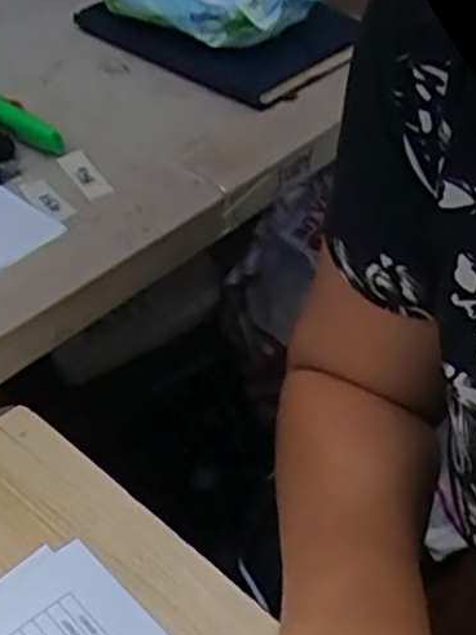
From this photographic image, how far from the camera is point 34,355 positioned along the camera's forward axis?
0.424 metres

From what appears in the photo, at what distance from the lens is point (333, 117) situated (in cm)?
56.6

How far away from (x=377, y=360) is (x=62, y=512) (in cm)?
18.1

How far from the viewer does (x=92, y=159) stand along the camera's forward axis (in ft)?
1.714

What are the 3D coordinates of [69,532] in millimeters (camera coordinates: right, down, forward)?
(-87, 110, 375)

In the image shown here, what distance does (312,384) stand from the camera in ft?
1.291

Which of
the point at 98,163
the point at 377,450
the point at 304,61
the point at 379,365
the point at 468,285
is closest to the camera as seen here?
the point at 468,285

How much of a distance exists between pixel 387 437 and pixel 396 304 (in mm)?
61

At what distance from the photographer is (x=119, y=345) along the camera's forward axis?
0.774m

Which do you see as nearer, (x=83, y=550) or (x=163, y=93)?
(x=83, y=550)

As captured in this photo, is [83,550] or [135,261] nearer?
[83,550]

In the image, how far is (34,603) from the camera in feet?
1.116

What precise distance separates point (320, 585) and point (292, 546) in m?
0.043

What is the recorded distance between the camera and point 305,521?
1.028 ft

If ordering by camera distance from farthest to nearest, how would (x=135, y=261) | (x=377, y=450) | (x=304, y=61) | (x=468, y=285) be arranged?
(x=304, y=61)
(x=135, y=261)
(x=377, y=450)
(x=468, y=285)

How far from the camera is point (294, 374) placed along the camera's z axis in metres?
0.412

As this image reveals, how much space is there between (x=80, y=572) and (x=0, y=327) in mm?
136

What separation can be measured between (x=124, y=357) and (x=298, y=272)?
0.662 ft

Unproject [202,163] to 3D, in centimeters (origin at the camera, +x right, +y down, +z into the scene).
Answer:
(-2.4, -10.3, 51.4)

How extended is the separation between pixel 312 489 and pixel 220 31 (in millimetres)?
381

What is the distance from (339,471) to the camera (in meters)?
0.329

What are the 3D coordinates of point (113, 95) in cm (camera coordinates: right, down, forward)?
(-9.7, -17.2, 59.5)

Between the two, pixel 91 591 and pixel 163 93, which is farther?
pixel 163 93
